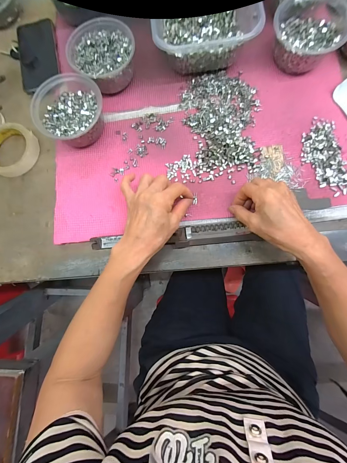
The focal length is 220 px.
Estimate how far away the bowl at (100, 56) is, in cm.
39.4
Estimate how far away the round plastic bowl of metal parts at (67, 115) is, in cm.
38.3
